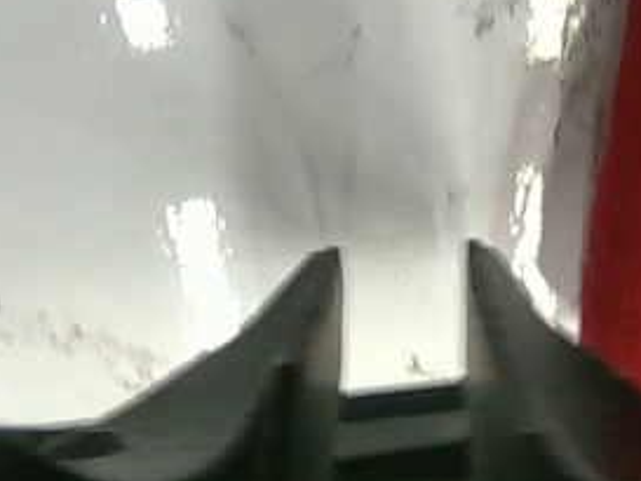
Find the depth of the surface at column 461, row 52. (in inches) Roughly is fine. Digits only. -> 5
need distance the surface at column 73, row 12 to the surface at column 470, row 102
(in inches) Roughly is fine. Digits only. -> 2
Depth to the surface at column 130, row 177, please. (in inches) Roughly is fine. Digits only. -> 6
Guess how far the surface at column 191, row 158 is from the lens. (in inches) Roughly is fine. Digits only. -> 6
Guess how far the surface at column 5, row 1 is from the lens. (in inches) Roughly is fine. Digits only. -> 5
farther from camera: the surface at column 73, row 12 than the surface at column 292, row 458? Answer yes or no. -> Yes
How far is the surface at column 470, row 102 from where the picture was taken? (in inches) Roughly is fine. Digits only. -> 6
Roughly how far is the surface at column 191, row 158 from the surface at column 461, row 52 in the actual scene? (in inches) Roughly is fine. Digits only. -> 2
